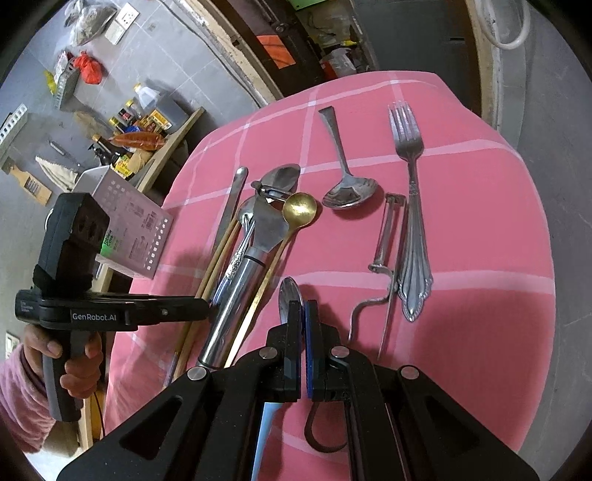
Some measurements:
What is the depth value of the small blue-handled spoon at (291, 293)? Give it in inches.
Approx. 5.3 inches
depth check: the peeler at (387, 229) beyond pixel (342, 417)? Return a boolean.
True
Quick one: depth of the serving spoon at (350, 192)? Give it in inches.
Approx. 6.0 inches
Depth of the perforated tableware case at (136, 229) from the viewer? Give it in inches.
Approx. 10.0 inches
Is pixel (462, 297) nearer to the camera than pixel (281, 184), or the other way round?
Pixel (462, 297)
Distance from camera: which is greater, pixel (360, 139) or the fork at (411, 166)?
Pixel (360, 139)
